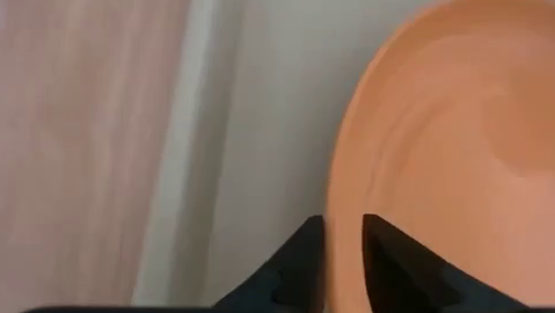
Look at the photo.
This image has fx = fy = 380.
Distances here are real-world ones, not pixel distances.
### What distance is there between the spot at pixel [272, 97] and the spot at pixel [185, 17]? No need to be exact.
2 inches

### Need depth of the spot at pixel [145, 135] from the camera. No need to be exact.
6 inches

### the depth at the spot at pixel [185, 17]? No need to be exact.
6 inches

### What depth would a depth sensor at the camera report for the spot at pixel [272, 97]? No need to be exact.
6 inches

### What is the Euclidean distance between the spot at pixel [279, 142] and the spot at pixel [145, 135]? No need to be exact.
2 inches

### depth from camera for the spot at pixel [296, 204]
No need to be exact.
6 inches

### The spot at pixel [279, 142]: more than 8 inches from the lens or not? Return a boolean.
false

